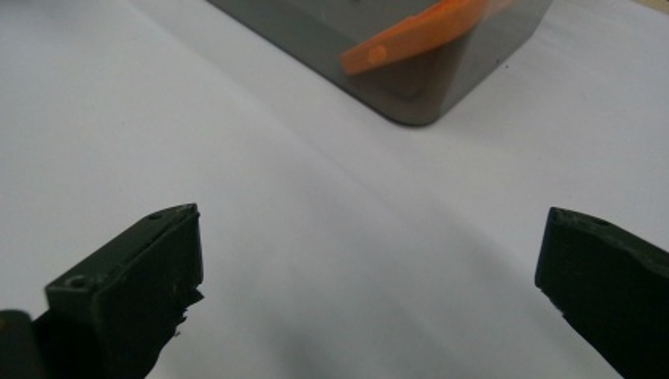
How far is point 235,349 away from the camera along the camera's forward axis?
0.386 ft

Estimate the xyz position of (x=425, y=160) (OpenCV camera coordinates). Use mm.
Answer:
(46, -15, 172)

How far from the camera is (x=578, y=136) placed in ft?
0.629

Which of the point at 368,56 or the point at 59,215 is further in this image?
the point at 368,56

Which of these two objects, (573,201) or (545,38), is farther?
(545,38)

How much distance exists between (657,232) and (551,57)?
0.435 feet

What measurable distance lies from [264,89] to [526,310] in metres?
0.166

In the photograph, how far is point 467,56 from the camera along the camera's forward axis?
0.162 metres

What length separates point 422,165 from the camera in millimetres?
170

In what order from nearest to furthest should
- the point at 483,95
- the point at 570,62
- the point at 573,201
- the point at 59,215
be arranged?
the point at 59,215, the point at 573,201, the point at 483,95, the point at 570,62

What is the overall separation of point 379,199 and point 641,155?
0.501 feet

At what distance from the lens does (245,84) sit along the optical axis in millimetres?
194

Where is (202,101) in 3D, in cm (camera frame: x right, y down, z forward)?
(-7.1, -4.7, 18.5)

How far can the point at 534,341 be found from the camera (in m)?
0.127

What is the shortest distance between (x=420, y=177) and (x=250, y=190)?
0.080m

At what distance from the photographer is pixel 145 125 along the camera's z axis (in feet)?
0.567

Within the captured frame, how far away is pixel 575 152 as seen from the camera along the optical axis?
0.605ft

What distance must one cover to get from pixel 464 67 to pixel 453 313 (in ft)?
0.381

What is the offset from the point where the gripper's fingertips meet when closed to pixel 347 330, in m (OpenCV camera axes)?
(-0.004, 0.044, 0.011)

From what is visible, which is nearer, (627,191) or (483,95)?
(627,191)

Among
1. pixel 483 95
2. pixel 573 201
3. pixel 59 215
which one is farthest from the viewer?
pixel 483 95

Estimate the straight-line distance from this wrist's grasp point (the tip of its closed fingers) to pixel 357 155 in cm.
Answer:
6.3

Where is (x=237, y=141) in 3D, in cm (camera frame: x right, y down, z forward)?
(-4.8, -2.4, 17.0)

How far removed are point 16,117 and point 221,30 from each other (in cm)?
12.1

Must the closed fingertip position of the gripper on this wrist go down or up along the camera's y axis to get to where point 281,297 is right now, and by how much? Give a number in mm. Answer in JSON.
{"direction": "down", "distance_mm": 34}

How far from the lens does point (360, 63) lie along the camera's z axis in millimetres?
179

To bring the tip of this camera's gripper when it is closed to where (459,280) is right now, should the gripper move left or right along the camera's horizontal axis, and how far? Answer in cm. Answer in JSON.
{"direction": "right", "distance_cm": 4.2}
